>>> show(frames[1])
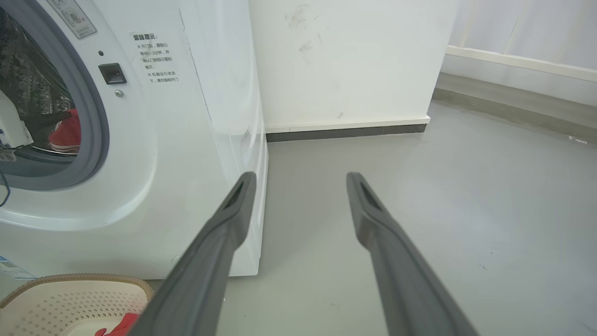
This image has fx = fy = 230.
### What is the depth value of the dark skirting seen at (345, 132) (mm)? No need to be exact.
993 millimeters

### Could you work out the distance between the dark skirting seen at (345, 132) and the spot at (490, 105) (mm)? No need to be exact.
787 millimeters

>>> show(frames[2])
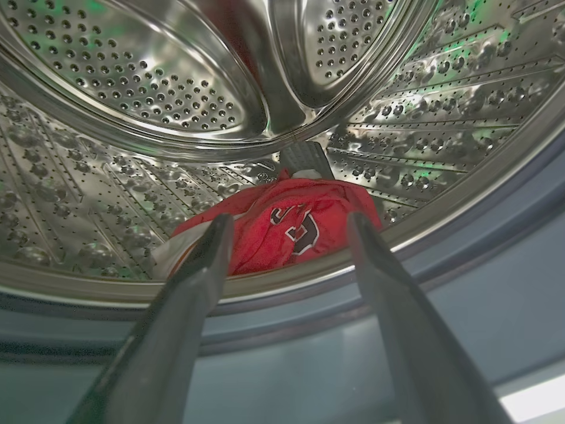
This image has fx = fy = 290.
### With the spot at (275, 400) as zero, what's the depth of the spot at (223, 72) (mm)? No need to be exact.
237 millimeters

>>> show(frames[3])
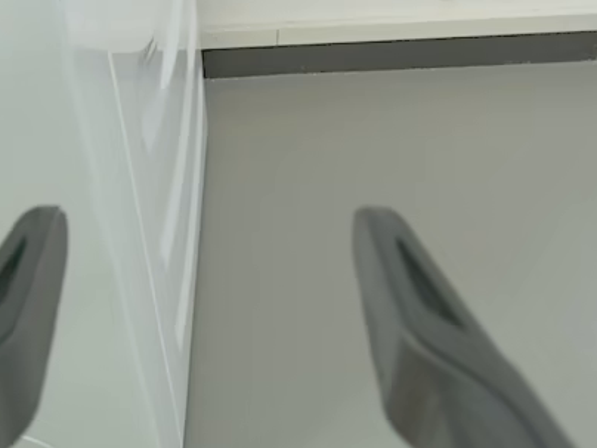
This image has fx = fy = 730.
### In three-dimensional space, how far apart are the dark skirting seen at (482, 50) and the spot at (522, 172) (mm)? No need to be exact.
204 millimeters

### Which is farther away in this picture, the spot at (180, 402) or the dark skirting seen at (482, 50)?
The dark skirting seen at (482, 50)

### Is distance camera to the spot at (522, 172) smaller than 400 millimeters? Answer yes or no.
No

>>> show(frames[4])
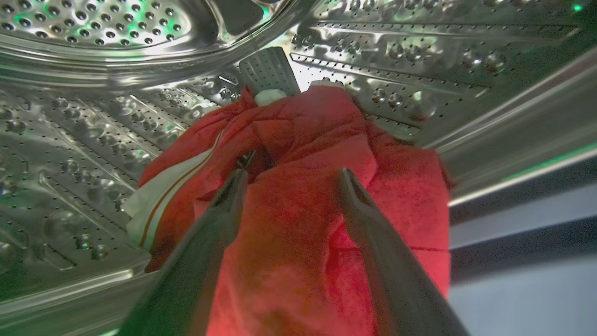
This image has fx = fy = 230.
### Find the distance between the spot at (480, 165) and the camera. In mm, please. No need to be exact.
114 millimeters

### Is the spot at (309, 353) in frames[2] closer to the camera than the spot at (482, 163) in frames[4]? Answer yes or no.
No

